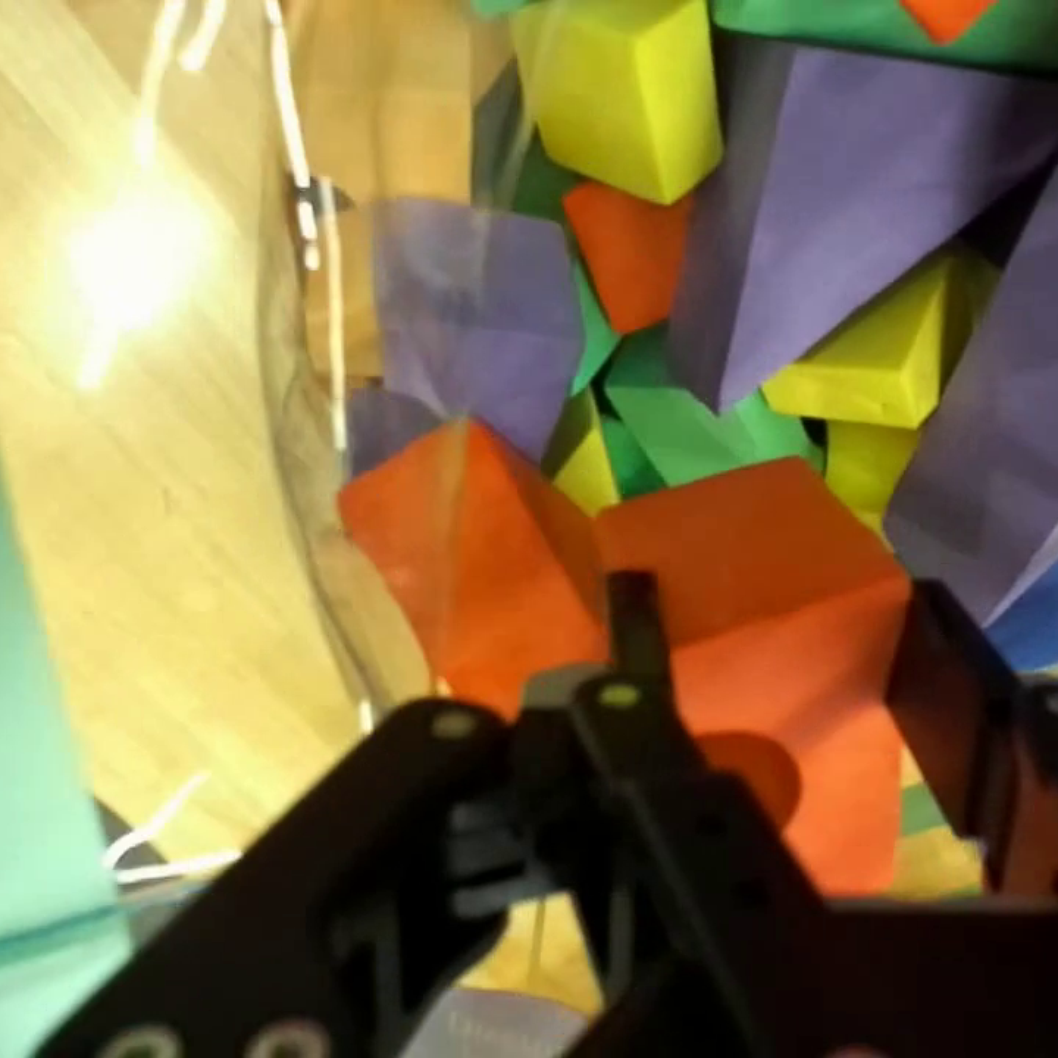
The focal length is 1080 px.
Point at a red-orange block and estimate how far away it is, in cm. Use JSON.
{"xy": [473, 538], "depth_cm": 19.5}
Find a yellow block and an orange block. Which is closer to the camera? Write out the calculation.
Yellow block: at (610, 53), depth ≈ 20.5 cm
Orange block: at (786, 589), depth ≈ 15.8 cm
Compare the depths: 15.8 < 20.5
Closer: orange block
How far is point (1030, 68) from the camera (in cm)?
21.4
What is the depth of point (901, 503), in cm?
25.4
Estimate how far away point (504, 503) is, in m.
0.198
